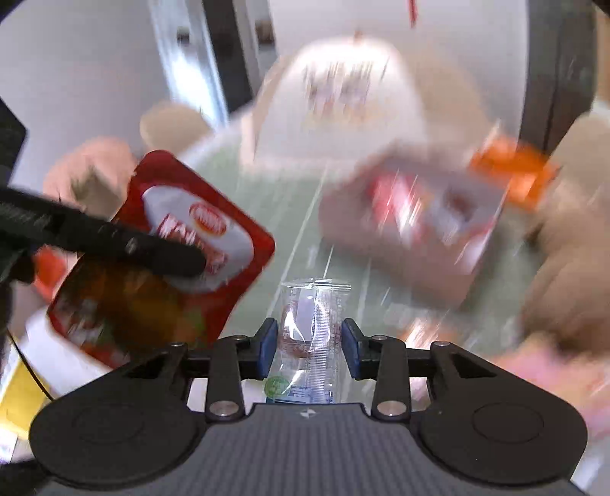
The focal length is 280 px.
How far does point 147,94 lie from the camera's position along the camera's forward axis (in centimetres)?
188.5

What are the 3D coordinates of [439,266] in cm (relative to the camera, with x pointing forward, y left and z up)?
(25.8, -12.8, -0.8)

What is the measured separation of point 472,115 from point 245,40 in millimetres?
4034

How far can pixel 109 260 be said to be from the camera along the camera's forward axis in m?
0.096

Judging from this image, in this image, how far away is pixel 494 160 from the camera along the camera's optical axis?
1.226ft

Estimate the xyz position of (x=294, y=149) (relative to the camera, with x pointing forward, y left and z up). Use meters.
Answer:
(0.539, 0.026, 0.216)

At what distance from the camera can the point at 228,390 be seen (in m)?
0.063

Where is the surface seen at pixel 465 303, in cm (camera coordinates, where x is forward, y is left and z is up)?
(27.9, -17.5, -5.1)

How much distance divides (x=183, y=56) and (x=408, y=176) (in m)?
2.944

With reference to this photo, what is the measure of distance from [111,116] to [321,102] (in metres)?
2.059

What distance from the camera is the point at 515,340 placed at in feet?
0.748

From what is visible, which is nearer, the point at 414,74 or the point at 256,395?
the point at 256,395

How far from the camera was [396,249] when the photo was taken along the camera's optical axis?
287mm

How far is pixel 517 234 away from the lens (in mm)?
337

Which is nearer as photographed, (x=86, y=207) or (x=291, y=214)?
(x=291, y=214)

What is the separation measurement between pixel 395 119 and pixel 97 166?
1021 millimetres

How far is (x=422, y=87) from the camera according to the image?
454mm

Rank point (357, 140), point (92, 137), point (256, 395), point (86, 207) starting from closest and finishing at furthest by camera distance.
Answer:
point (256, 395) → point (357, 140) → point (86, 207) → point (92, 137)

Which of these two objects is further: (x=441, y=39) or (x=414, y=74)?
(x=441, y=39)

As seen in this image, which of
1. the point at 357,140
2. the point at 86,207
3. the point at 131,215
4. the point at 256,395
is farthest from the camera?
the point at 86,207

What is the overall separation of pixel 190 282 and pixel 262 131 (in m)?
0.504

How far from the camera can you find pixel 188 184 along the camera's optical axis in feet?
0.446

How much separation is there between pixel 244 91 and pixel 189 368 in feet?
13.729
